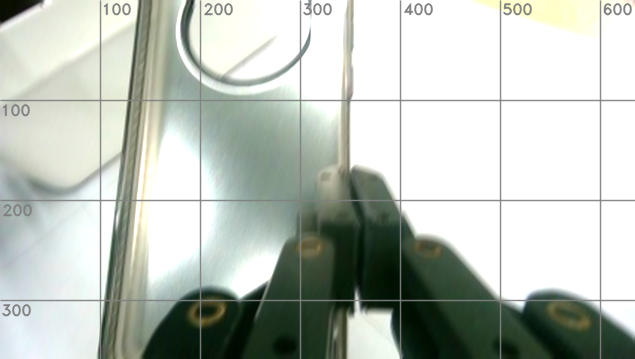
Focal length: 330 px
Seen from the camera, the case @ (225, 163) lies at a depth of 100 mm.
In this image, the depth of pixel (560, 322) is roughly 53 mm.
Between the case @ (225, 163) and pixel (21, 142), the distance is 227 mm.
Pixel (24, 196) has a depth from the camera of 291 mm.
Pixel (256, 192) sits 99 mm from the camera.
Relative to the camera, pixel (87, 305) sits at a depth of 230 mm.
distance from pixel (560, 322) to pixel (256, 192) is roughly 77 mm
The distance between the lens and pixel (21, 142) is 232 mm.
